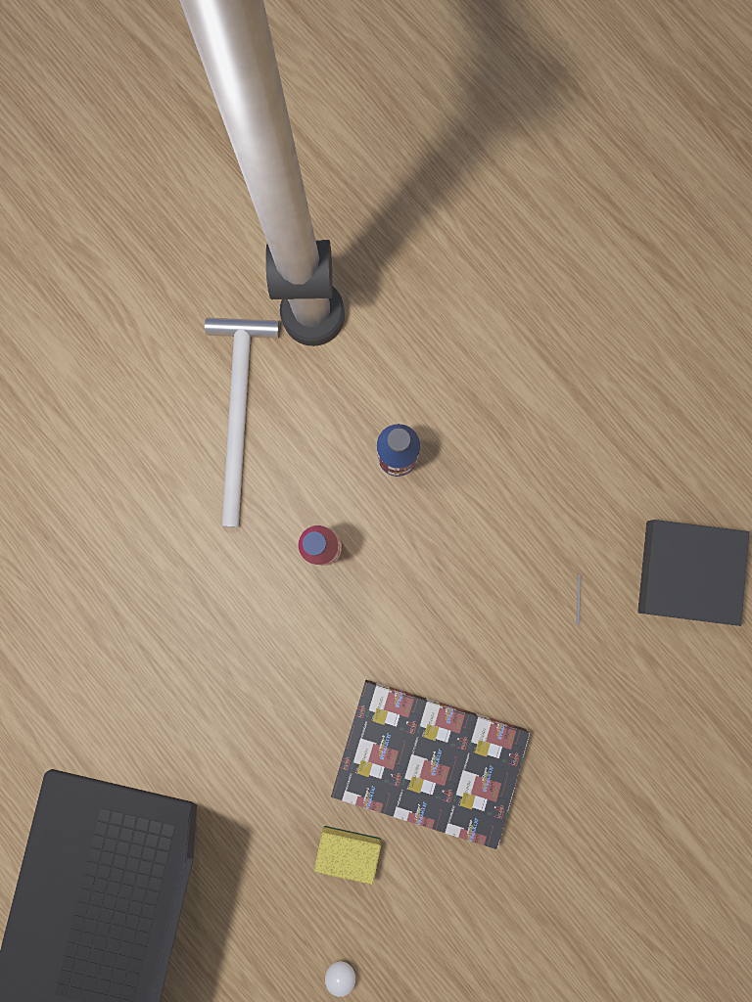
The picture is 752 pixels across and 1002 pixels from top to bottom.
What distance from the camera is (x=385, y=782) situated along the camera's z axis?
115.3 cm

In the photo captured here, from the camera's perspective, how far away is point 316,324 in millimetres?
1205

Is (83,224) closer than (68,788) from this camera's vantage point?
No

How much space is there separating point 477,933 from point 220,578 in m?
0.630

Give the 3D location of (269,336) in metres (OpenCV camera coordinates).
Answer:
(-0.161, -0.249, 1.230)

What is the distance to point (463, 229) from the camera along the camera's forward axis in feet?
4.129

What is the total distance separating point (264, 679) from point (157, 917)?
1.196 ft

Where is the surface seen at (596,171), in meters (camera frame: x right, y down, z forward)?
(0.343, -0.511, 1.263)

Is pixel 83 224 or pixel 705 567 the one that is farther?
pixel 83 224

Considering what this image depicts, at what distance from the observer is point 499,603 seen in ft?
3.955

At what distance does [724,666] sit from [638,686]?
12.8cm

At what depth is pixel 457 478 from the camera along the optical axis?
122.4 centimetres

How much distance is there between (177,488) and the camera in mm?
1229

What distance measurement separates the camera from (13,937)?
1.162 m

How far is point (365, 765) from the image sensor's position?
3.791ft

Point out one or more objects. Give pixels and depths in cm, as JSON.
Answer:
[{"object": "bottle", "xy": [319, 545], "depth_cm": 104.8}, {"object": "laptop", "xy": [97, 893], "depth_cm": 116.5}]

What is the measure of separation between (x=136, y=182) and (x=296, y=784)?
3.123 ft

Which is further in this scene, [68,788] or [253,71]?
[68,788]
